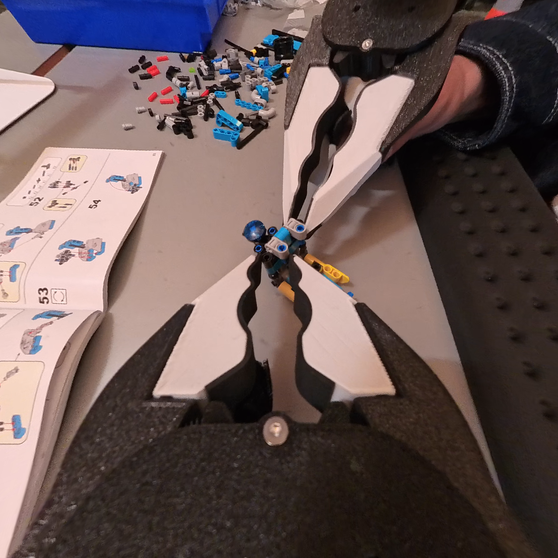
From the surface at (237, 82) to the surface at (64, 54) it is 267 mm.
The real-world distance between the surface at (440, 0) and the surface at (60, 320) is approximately 289 mm.
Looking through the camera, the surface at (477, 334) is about 160 mm away.
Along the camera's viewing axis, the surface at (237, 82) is 324 mm out.
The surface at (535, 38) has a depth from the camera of 178 mm.
